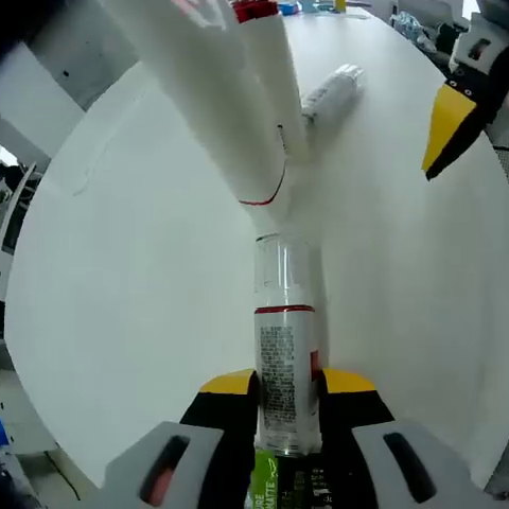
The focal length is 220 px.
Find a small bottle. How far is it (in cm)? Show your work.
Position in the image: (287, 352)
Edge pixels: (256, 346), (317, 343)
Apparent size = sqrt((317 - 256)**2 + (346 - 343)**2) = 61 px
Real size ~ 2.9 cm
Distance from the camera = focal length * real size / apparent size = 220 * 2.9 / 61 = 10.5 cm
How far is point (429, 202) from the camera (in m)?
0.136
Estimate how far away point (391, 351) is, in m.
0.117
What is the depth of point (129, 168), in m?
0.209
